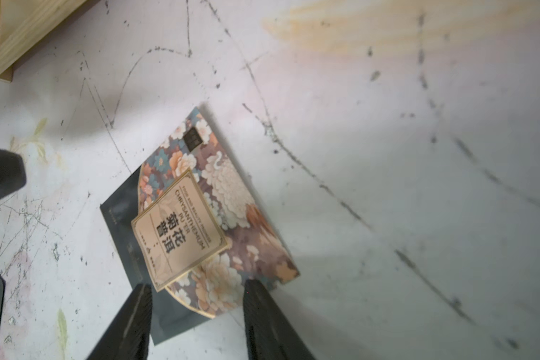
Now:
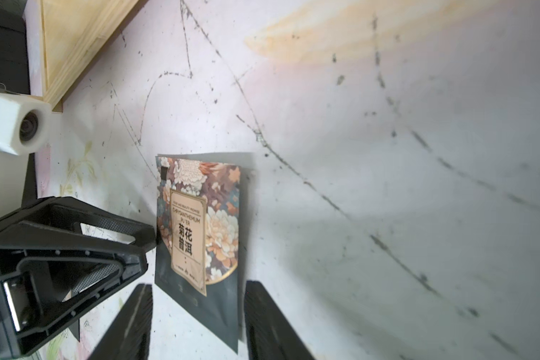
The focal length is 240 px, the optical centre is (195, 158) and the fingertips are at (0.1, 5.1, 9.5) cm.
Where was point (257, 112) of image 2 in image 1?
[269, 103]
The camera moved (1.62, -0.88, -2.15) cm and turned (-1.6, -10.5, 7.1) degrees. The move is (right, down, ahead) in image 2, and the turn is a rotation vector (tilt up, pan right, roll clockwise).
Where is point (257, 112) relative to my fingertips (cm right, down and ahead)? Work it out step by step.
Same point in image 1: (269, 103)
Lens distortion: small
Corrected for the turn = (269, 103) rotated by (1.6, 10.5, -7.1) degrees = (313, 79)
Parallax in x = 313 - 257 = 56 px
Pixels from centre = 313 - 195 = 118 px
Depth = (focal length * move right - pixels from centre * move ahead) / parallax = (240 * 1.62 - 118 * (-2.15)) / 56 = (388.8 - (-253.7)) / 56 = 642.5 / 56 = 11.5 cm
Right of the camera ≈ 3.0 cm
Down from the camera ≈ -2.0 cm
From the fingertips = (right, down, depth) - fingertips = (3.0, -2.0, 11.5) - (0.1, 5.1, 9.5) = (2.9, -7.1, 2.0) cm
Would closing now pinch that exact spot? no
